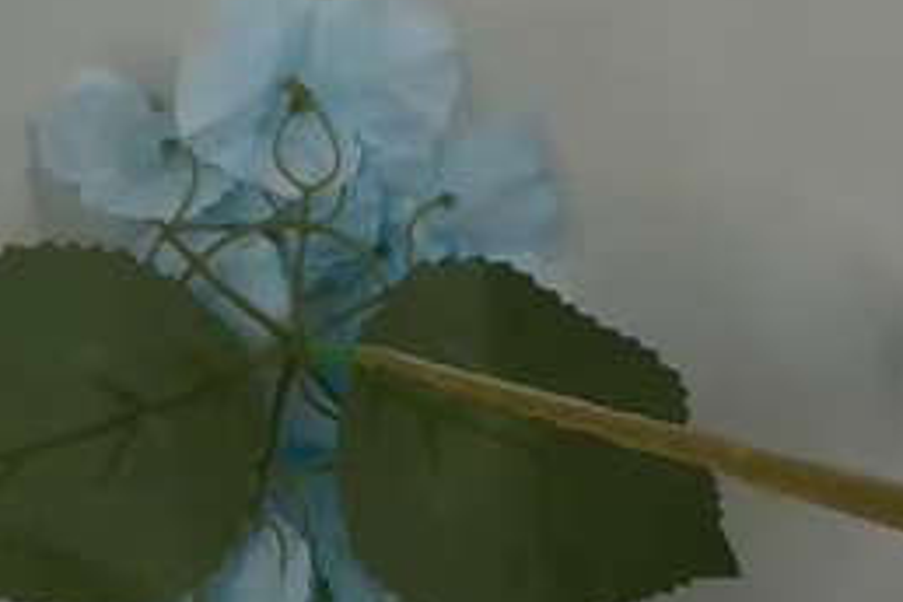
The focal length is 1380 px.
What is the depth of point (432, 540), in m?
0.325
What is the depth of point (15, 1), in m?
0.341
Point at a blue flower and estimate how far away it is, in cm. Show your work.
Location: (379, 78)
Opposite edges: (187, 62), (446, 122)
Apparent span = √((446 − 187)² + (122 − 62)²) = 266 px
Actual span ≈ 6.4 cm
Distance from the camera = focal length × actual span ÷ apparent span = 1380 × 6.4 ÷ 266 = 33.2 cm
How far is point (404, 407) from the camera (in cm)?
31.7
